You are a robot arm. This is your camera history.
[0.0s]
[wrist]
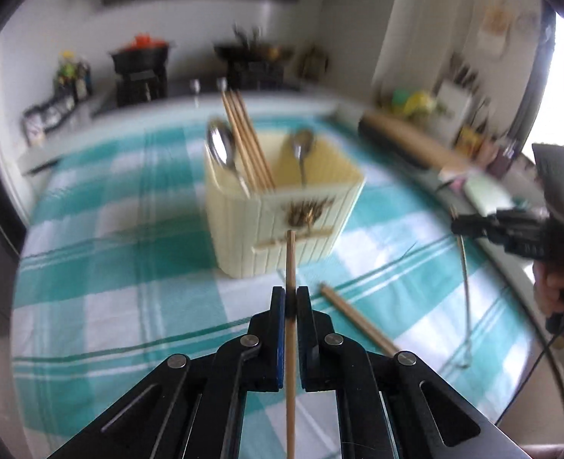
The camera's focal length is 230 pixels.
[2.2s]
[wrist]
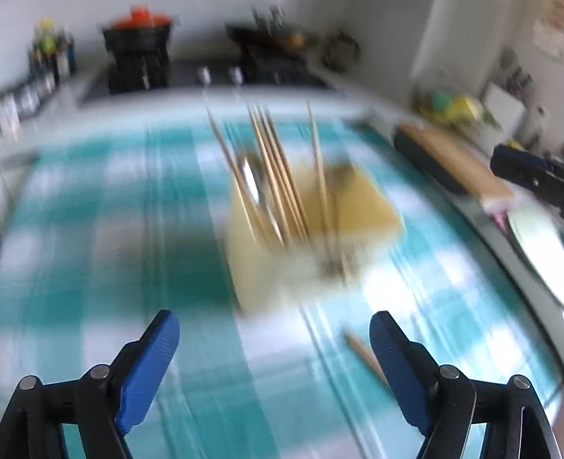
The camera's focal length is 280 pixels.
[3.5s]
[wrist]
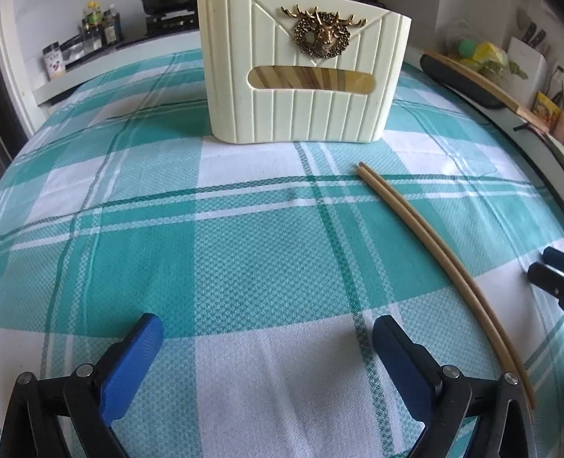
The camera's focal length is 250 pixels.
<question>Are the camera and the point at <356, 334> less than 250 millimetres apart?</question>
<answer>Yep</answer>
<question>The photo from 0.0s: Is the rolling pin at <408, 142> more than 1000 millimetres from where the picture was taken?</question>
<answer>Nope</answer>
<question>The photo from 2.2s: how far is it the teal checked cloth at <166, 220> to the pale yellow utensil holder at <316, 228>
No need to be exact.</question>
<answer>215 millimetres</answer>
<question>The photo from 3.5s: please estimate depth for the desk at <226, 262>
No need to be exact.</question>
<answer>130 millimetres</answer>
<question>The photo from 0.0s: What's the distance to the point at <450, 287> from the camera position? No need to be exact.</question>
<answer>316 millimetres</answer>
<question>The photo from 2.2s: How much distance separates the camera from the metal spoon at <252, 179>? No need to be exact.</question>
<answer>289 millimetres</answer>
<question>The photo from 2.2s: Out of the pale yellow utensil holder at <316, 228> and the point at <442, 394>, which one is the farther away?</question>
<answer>The pale yellow utensil holder at <316, 228></answer>
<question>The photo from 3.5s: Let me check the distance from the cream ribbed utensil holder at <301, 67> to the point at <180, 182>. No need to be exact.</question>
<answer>121 millimetres</answer>
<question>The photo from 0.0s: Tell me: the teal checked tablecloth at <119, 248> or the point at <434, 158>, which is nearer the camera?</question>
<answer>The teal checked tablecloth at <119, 248></answer>
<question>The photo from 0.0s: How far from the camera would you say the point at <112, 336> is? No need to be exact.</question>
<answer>193 millimetres</answer>
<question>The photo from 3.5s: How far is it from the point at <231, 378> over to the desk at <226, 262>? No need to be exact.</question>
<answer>60 millimetres</answer>
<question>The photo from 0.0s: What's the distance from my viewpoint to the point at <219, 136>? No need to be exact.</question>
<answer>252 millimetres</answer>
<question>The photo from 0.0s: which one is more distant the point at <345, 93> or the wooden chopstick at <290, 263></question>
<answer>The point at <345, 93></answer>
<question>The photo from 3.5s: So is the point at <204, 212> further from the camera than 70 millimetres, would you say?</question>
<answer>Yep</answer>
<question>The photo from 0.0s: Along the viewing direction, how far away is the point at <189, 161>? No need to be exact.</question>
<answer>440 millimetres</answer>
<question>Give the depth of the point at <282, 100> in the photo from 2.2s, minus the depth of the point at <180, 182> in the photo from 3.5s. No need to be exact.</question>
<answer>485 millimetres</answer>
